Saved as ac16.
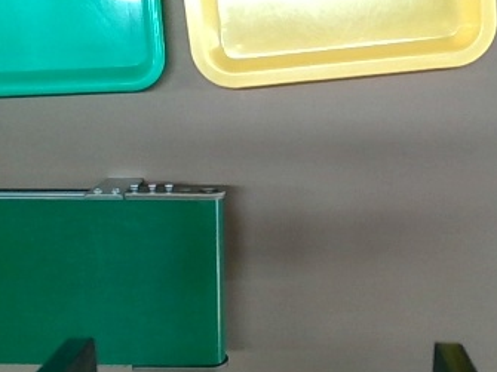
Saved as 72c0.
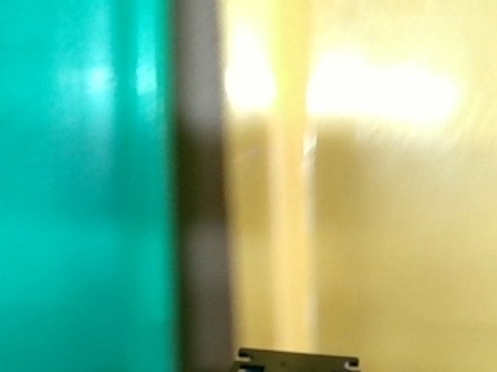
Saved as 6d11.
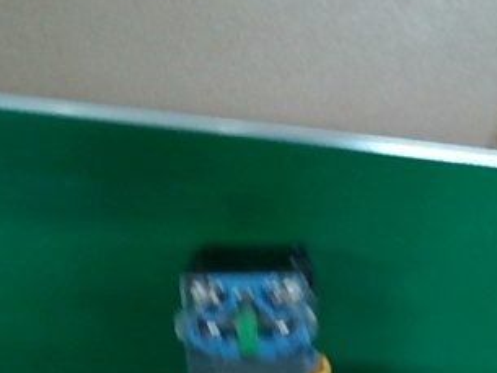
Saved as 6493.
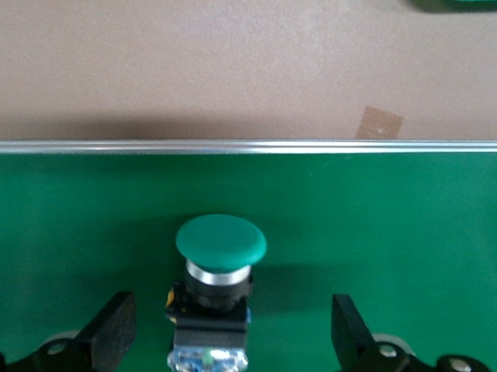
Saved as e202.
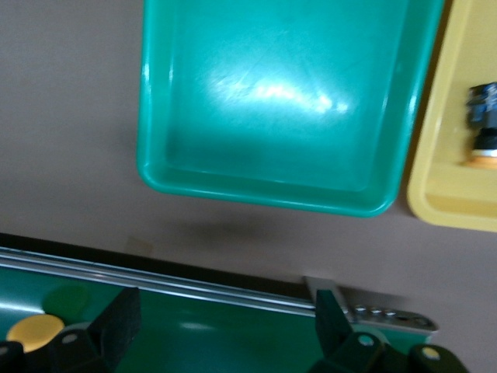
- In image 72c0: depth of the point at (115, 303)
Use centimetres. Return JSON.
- {"result_cm": 21.5}
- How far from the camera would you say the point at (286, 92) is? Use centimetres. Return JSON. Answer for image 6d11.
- {"result_cm": 24.8}
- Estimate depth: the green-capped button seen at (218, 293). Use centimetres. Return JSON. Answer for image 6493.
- {"result_cm": 14.2}
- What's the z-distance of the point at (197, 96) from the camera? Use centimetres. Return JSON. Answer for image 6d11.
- {"result_cm": 25.1}
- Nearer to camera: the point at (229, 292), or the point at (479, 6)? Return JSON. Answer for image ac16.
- {"result": "point at (479, 6)"}
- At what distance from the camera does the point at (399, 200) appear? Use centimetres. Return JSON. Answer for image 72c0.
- {"result_cm": 20.9}
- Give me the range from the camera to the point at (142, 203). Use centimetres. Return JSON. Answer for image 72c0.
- {"result_cm": 19.9}
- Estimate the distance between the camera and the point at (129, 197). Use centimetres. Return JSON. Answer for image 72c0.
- {"result_cm": 21.0}
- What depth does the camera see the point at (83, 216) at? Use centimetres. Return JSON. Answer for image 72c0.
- {"result_cm": 21.3}
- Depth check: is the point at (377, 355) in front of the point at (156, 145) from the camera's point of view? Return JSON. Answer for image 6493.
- {"result": true}
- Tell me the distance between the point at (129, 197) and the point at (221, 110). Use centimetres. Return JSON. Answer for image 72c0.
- {"result_cm": 4.2}
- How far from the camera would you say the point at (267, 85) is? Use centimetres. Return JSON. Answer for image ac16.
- {"result_cm": 51.1}
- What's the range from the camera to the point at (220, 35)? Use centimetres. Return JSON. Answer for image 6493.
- {"result_cm": 20.2}
